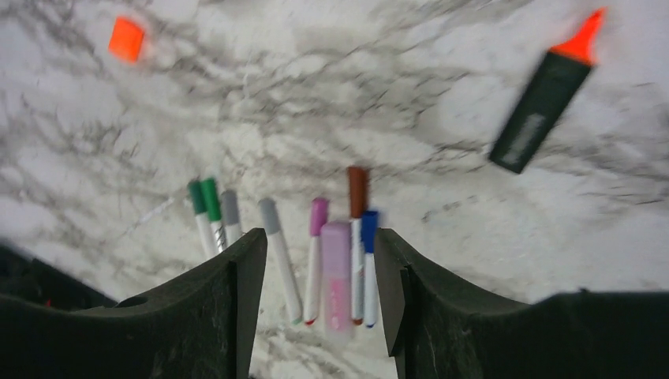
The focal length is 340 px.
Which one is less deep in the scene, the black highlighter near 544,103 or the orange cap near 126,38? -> black highlighter
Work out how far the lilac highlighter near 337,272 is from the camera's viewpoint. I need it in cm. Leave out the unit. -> 28.2
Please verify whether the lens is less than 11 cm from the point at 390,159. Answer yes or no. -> No
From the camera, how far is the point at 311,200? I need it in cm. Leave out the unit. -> 29.1
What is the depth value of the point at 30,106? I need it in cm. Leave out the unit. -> 38.2
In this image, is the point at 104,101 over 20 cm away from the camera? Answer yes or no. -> Yes
